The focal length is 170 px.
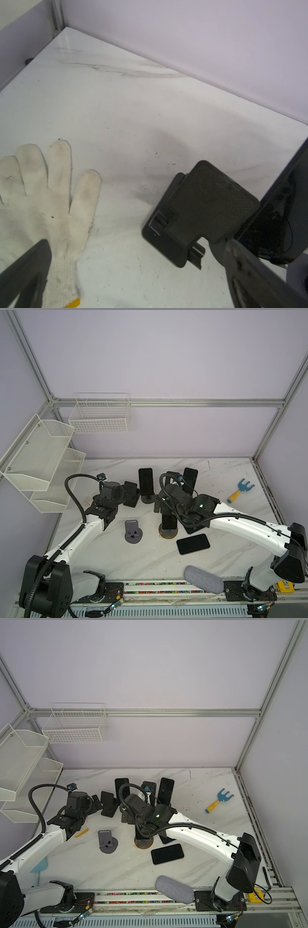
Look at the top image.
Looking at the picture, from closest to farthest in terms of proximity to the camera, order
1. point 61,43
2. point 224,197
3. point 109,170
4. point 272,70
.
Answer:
point 224,197
point 109,170
point 61,43
point 272,70

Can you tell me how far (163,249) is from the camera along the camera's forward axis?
237mm

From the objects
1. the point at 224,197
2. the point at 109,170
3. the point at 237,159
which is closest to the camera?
the point at 224,197

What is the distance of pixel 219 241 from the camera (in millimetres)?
192

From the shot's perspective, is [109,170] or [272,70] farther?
[272,70]

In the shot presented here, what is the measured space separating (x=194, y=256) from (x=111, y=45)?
429 millimetres

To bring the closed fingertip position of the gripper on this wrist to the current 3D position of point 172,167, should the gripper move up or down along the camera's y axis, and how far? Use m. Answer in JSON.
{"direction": "up", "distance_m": 0.028}

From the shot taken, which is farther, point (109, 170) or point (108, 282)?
point (109, 170)

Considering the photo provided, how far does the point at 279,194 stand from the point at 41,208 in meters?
0.276

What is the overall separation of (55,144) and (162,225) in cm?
19.7

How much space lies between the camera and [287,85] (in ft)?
1.358

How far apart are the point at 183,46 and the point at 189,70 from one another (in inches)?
2.13

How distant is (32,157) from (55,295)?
0.564 feet

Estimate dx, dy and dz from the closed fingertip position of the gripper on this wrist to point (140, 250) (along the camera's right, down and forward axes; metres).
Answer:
(-0.012, 0.073, 0.140)

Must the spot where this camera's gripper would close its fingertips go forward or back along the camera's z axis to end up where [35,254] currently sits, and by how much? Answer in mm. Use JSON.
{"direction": "back", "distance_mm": 18}

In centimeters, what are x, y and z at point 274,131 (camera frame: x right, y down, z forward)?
(26.2, -4.6, 40.1)

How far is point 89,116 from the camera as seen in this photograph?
0.306m

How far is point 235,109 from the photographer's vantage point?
1.322 feet

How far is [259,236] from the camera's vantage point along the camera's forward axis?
0.660 feet

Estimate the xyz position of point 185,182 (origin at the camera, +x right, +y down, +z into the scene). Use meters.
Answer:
(0.032, 0.028, 0.186)

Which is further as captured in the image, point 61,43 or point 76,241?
point 61,43

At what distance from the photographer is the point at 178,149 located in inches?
12.64

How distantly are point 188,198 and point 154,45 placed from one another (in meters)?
0.373

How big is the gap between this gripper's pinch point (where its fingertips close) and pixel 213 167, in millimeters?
109

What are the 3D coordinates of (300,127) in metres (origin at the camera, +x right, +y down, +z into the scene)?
(0.338, -0.058, 0.429)

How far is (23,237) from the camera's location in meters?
0.200

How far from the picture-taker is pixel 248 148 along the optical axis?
362 millimetres
